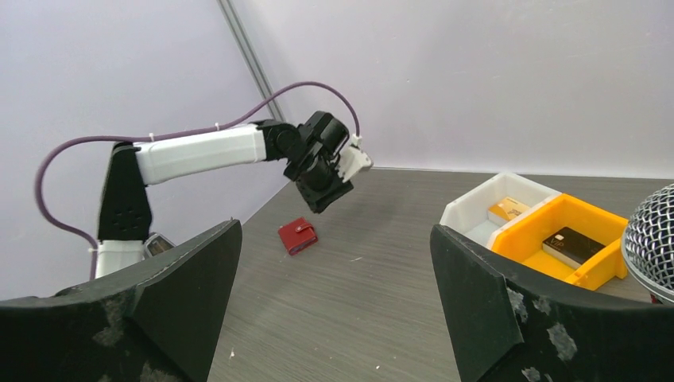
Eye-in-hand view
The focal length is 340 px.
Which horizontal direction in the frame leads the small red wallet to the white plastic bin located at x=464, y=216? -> Right
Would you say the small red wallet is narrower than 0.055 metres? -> No
